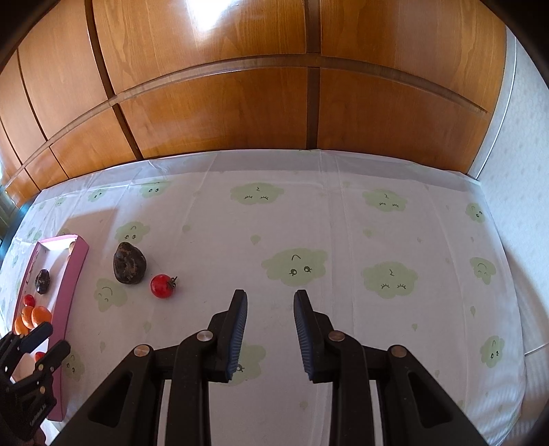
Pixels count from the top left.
Q1. Who's farther from the camera here, the white tablecloth at (343, 240) or pixel (203, 84)?
(A) the white tablecloth at (343, 240)
(B) pixel (203, 84)
A1. B

Q2. Who's farther from the camera here, pixel (268, 263) or pixel (186, 167)?
(A) pixel (268, 263)
(B) pixel (186, 167)
A2. B

Q3. Who's farther from the camera here, the bigger dark wrinkled fruit at (130, 263) or pixel (420, 213)?
(A) the bigger dark wrinkled fruit at (130, 263)
(B) pixel (420, 213)
A3. B

Q4. Who's farther from the camera here, pixel (313, 362) or pixel (231, 387)?
(A) pixel (231, 387)
(B) pixel (313, 362)
A4. A

Q5. What's the range from the camera to pixel (192, 292)?
(A) 36.2 cm
(B) 20.6 cm
A5. B

Q6. What is the true 3D distance from pixel (313, 362) to pixel (203, 84)?
(A) 71.8 cm
(B) 38.1 cm
A6. B

Q7. How far is the white tablecloth at (343, 240) located from the bigger dark wrinkled fruit at (130, 263)?
(A) 24.4 cm
(B) 36.5 cm
(C) 16.4 cm
A7. A

